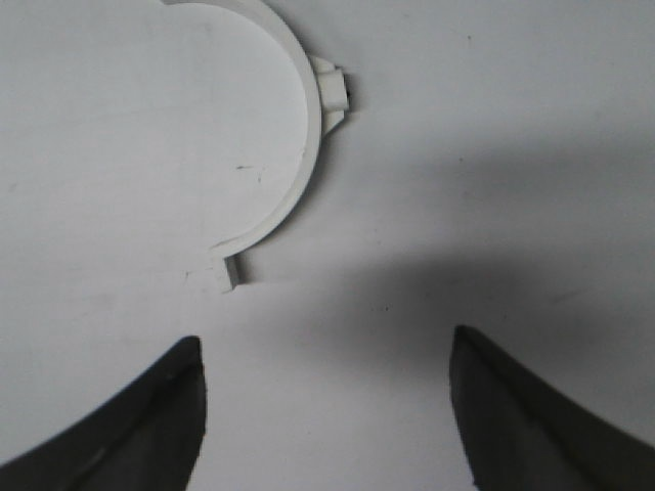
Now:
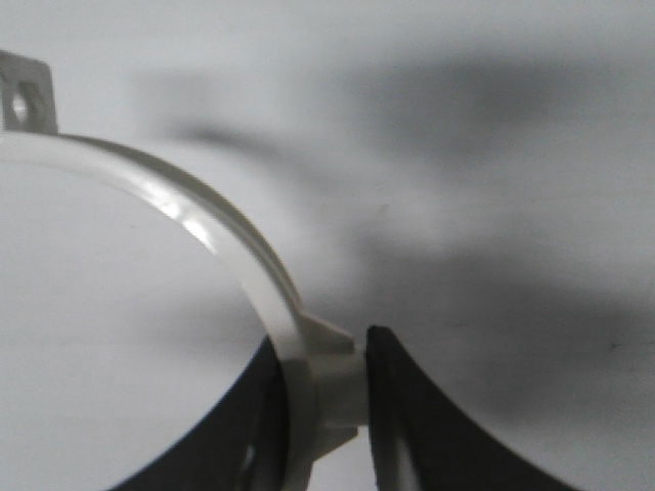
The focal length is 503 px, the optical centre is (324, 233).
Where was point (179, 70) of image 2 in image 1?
out of view
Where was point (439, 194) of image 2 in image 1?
[49, 176]
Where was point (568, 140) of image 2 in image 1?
[128, 133]
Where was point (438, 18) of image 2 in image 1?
[28, 62]
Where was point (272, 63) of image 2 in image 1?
out of view
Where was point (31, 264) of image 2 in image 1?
out of view
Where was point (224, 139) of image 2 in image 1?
out of view
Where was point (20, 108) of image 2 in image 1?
out of view
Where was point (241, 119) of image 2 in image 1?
out of view
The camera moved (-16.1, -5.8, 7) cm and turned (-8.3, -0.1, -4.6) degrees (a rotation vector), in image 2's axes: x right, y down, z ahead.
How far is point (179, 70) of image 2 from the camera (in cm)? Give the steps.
Same point in image 1: out of view, so can't triangulate
Estimated depth ~ 15.4 cm
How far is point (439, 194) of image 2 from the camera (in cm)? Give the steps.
Same point in image 1: (49, 176)
Lens distortion: small
With the camera's turn undone = (49, 176) rotated by (8.3, 0.1, 4.6) degrees = (50, 78)
Shift in x = 50 - 439 = -389 px
Pixels from centre = 50 - 324 = -274 px
Depth = (focal length * move right - pixels from centre * move ahead) / shift = (503 * (-16.1) - (-274) * 7) / (-389) = (-8098.3 - (-1918)) / (-389) = -6180.3 / (-389) = 15.9 cm
